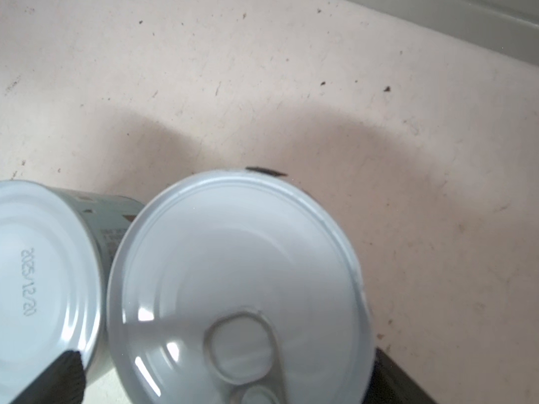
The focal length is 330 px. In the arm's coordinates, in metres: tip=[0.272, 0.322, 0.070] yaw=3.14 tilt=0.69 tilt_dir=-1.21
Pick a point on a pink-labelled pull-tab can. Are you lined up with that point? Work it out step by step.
Pink-labelled pull-tab can: pixel (228, 283)
Where the gripper would land if it went straight down: (216, 367)
Offset right in the image ≈ 0.004 m
Offset up in the image ≈ 0.022 m
Image right, in the arm's axes = (cos(yaw), sin(yaw)) = (cos(3.14), sin(3.14)) = (-1.000, 0.002)
Image up, in the arm's axes = (-sin(yaw), cos(yaw)) = (-0.002, -1.000)
Move = offset right * image right + offset up * image up = 0.004 * (-1.000, 0.002) + 0.022 * (-0.002, -1.000) = (-0.004, -0.022) m
Target = tip + move = (0.272, 0.322) + (-0.004, -0.022) = (0.268, 0.300) m
Length of the move = sqrt((-0.004)^2 + (-0.022)^2) = 0.022 m
Lined up (within 0.02 m)? 0.022 >= 0.02, so no
